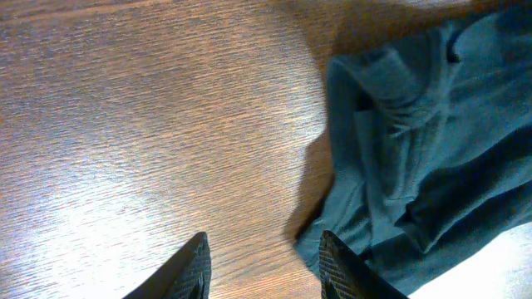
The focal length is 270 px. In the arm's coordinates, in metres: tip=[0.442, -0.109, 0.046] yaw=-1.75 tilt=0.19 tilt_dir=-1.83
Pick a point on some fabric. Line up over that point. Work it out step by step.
Fabric: pixel (429, 96)
Where the gripper would land: (245, 166)
Error right in the picture ≈ 0.089 m
Error up in the picture ≈ 0.038 m
Picture right, in the arm's axes = (cos(yaw), sin(yaw)) = (cos(-1.75), sin(-1.75)) = (-0.178, -0.984)
Picture up, in the arm's axes = (-sin(yaw), cos(yaw)) = (0.984, -0.178)
Move = error right * picture right + error up * picture up = 0.089 * (-0.178, -0.984) + 0.038 * (0.984, -0.178) = (0.022, -0.094) m
New position = tip + move = (0.442, -0.109) + (0.022, -0.094) = (0.464, -0.203) m
Length of the move = sqrt(0.022^2 + (-0.094)^2) = 0.097 m
Lined up before the move (within 0.02 m)? 0.097 >= 0.02, so no
